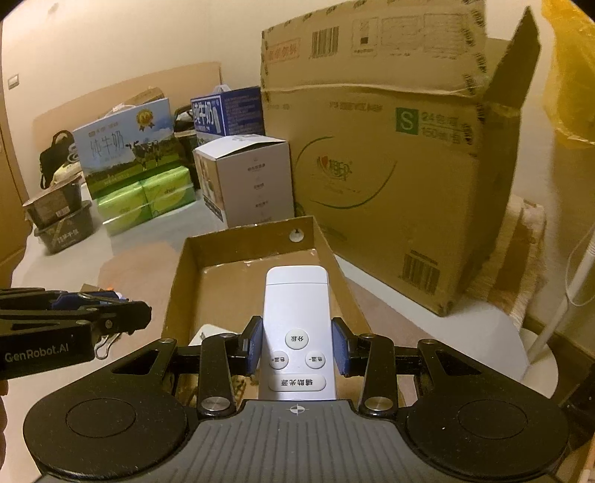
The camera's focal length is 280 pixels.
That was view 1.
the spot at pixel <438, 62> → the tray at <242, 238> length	0.372 m
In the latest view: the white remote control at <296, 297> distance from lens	0.143 m
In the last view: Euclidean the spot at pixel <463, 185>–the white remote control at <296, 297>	0.215 m
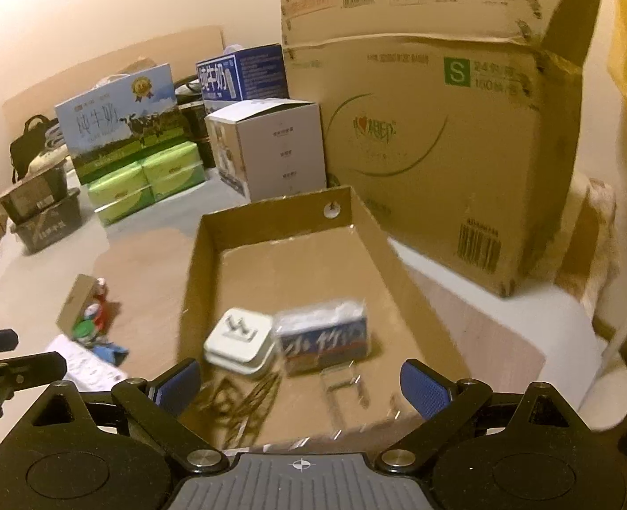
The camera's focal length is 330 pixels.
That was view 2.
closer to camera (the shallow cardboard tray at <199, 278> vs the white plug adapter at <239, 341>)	The white plug adapter
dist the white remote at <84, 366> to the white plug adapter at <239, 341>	0.197 m
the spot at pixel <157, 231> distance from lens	0.561 m
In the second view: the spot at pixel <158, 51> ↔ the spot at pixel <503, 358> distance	1.981 m
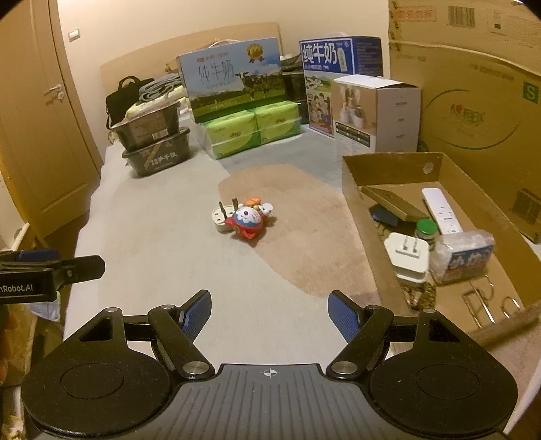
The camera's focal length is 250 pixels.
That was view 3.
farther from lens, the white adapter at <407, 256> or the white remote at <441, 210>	The white remote
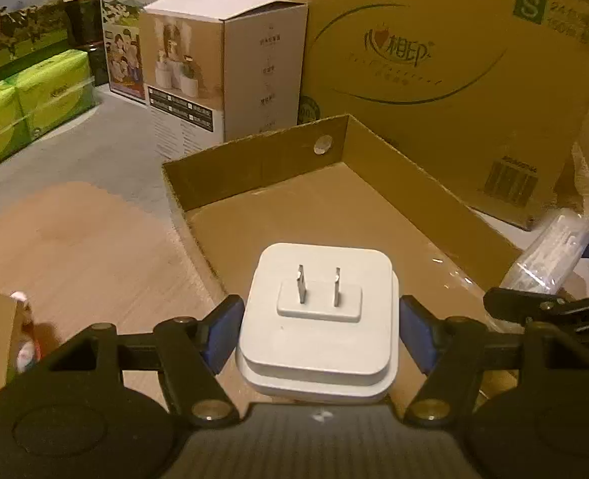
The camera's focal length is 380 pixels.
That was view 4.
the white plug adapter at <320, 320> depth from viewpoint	0.127 m
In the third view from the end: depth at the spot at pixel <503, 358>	0.276 m
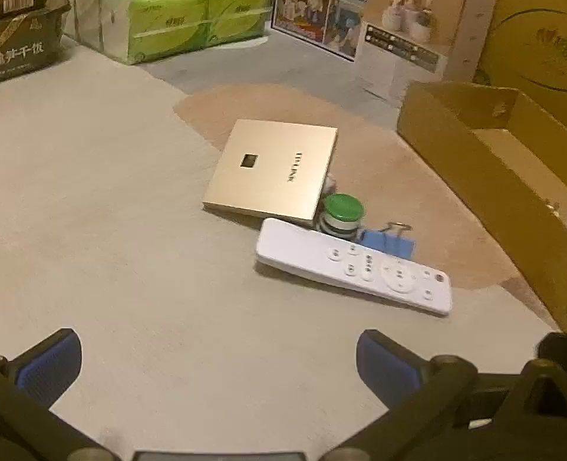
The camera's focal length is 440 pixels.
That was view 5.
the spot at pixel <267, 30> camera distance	0.710 m
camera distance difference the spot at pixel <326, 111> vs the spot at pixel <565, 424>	0.437 m
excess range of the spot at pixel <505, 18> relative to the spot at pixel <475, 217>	0.109 m
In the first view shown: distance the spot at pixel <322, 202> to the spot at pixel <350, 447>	0.418 m
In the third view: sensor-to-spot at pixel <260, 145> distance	0.654 m
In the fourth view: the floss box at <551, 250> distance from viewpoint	0.176 m
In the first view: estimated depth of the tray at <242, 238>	0.443 m
